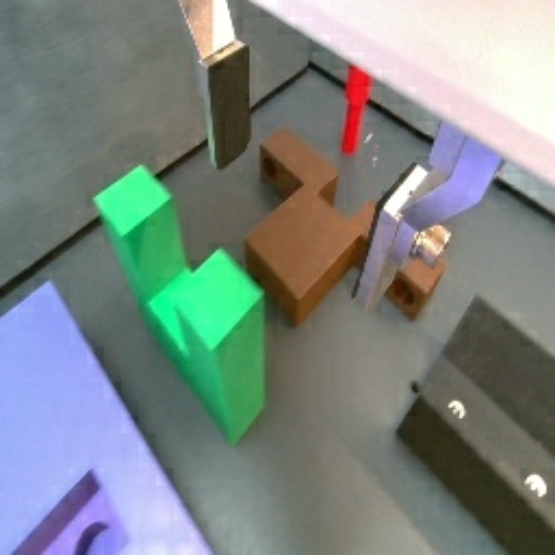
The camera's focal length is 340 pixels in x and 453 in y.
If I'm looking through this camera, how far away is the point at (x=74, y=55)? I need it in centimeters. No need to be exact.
29 centimeters
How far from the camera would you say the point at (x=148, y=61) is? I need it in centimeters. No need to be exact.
32 centimeters
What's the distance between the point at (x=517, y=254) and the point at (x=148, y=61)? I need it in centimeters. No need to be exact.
36 centimeters
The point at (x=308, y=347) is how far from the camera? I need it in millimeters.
254 millimeters
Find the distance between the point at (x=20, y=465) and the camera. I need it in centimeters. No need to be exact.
16 centimeters
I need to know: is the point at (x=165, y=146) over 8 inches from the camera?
Yes
